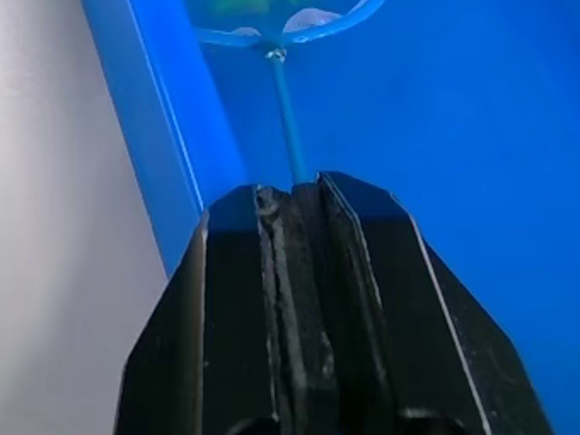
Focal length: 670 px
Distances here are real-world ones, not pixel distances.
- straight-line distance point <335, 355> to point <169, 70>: 62 mm
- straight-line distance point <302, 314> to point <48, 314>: 109 mm
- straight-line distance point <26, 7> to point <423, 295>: 166 mm
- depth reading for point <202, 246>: 72 mm
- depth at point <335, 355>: 71 mm
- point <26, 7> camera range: 188 mm
